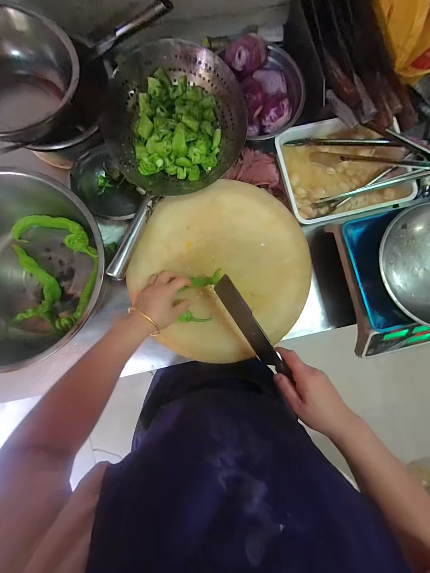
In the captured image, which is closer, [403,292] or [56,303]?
[403,292]

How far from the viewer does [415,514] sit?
0.841ft

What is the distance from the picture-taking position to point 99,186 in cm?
52.8

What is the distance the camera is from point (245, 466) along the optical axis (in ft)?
0.723

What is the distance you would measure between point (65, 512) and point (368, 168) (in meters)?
0.801

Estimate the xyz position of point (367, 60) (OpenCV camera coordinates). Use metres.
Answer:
(0.335, -0.497, 0.476)

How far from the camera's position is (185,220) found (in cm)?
49.8

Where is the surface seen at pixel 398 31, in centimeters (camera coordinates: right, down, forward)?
(38.5, -53.5, 45.4)

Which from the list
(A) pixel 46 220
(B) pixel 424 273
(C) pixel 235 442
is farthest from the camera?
(A) pixel 46 220

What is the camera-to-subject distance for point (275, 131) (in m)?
0.518

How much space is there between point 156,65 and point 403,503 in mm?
825

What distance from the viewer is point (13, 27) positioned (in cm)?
37.2

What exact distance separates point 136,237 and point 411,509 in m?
0.568

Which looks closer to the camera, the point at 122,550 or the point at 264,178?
the point at 122,550

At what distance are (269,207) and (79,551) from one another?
1.838 feet

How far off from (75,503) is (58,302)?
43.7 centimetres

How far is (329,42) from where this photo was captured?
0.499 metres

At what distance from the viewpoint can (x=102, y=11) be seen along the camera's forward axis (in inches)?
18.61

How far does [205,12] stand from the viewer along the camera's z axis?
0.505 meters

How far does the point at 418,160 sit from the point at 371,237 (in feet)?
0.737

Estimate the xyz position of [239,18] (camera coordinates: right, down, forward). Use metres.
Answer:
(0.058, -0.640, 0.517)

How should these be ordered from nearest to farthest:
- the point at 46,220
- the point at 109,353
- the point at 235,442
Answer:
1. the point at 235,442
2. the point at 109,353
3. the point at 46,220

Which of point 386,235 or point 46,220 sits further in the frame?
point 46,220
